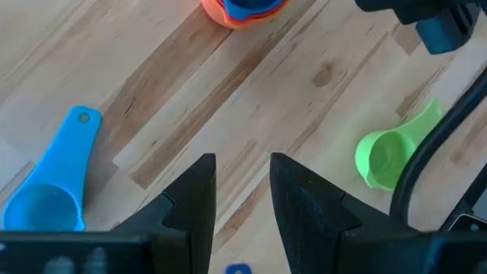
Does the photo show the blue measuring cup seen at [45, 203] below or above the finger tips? below
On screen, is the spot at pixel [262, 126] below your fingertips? no
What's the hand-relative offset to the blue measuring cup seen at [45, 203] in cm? left: 17.2 cm, down: 12.2 cm and forward: 14.7 cm
